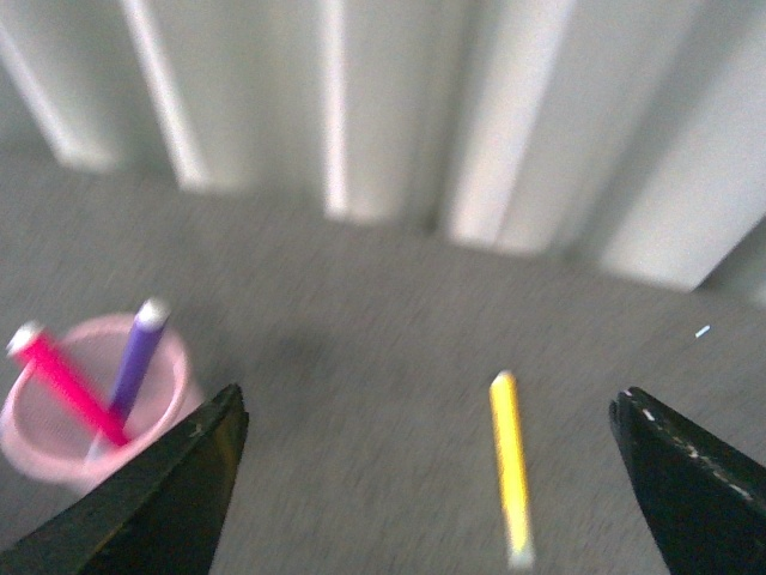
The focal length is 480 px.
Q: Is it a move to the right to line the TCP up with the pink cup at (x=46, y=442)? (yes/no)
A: no
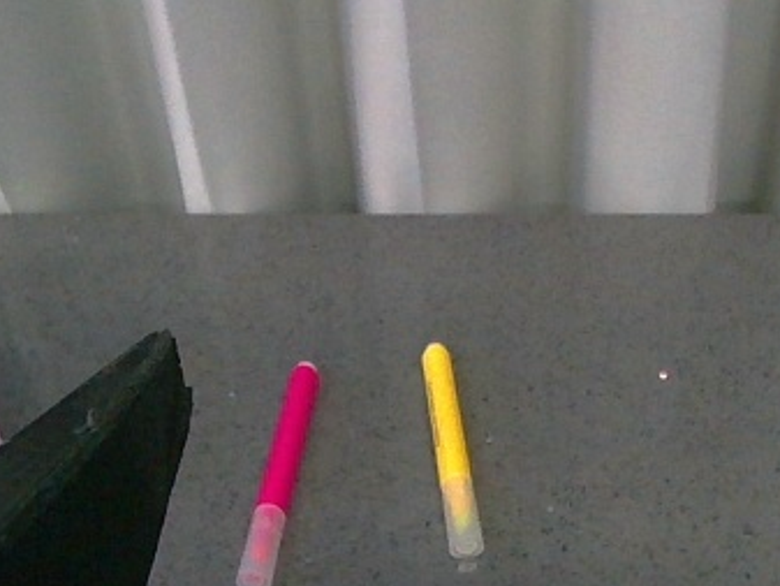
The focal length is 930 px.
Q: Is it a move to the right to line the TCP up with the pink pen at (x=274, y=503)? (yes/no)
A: no
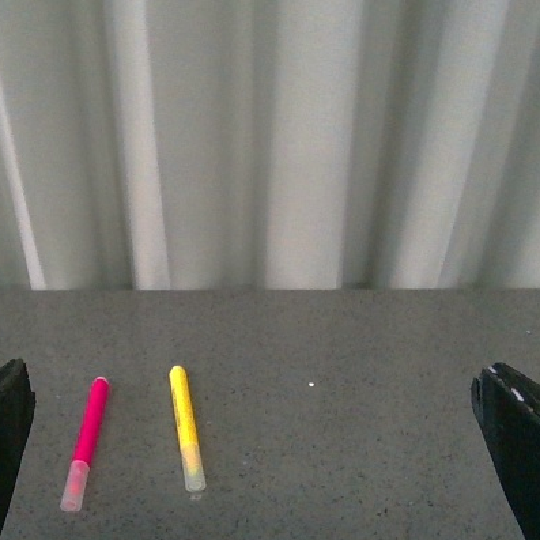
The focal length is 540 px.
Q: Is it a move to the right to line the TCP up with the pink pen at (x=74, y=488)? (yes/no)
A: no
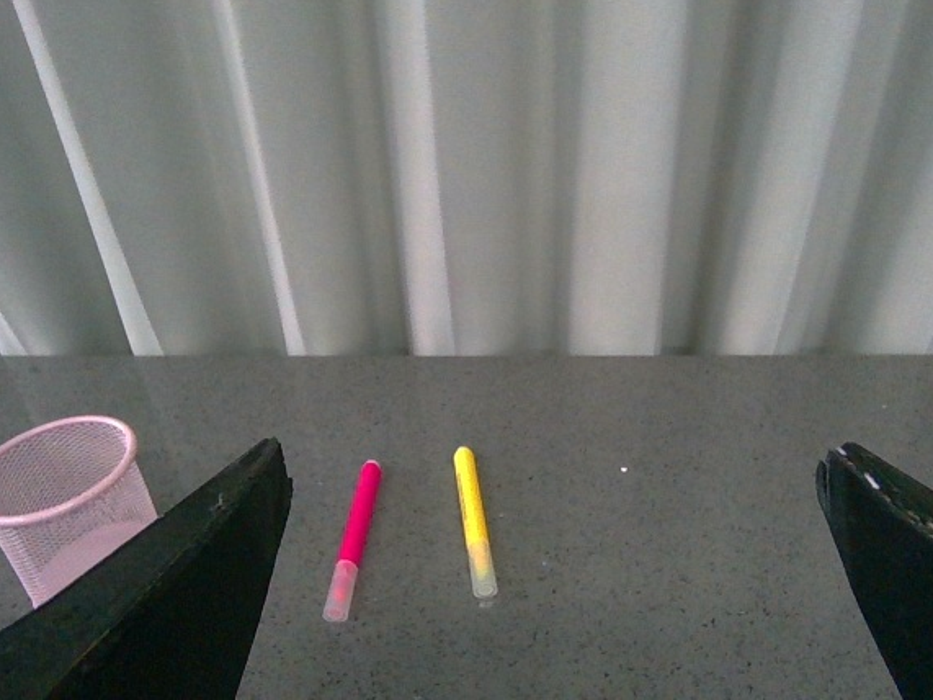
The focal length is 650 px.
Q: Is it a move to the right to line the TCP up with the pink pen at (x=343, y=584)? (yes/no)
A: no
